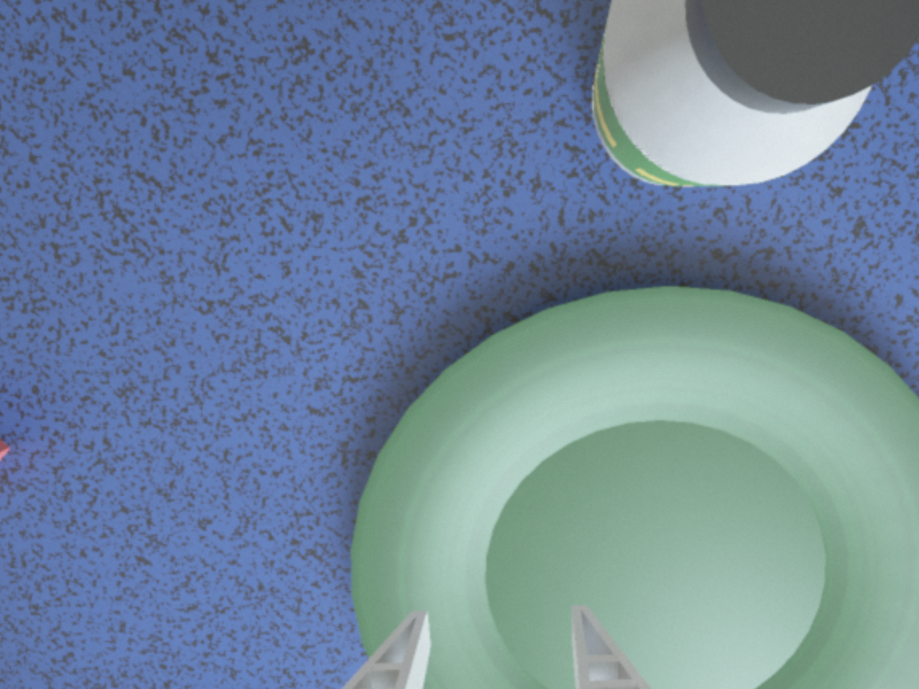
* **lateral move to align with point x=604, y=343:** Right by 31 mm
* **finger alignment to the bottle at x=749, y=66:** Right by 36 mm, up by 106 mm
* **gripper-frame offset to point x=425, y=316:** Left by 28 mm, up by 48 mm, forward by 108 mm
